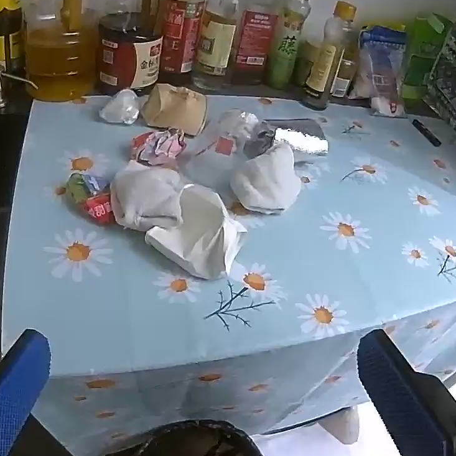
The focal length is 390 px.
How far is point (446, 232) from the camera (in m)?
0.481
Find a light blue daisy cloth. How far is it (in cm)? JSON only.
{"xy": [399, 234], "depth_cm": 45.6}
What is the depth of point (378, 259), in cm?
41.9
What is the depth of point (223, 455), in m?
0.595
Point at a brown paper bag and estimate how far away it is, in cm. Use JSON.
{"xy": [172, 108], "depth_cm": 49.6}
